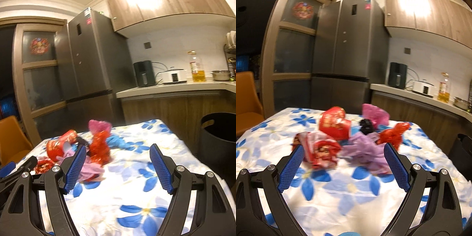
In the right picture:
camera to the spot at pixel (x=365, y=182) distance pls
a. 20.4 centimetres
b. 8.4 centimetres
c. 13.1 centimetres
a

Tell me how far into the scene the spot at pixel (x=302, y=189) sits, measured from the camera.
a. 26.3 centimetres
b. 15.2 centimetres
b

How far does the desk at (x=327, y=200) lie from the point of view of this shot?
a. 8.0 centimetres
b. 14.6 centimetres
b

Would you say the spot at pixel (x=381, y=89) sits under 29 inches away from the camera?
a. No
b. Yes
a

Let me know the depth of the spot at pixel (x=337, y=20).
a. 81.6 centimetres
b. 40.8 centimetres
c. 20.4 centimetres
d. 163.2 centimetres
a

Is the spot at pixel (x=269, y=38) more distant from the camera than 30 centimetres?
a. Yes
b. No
a

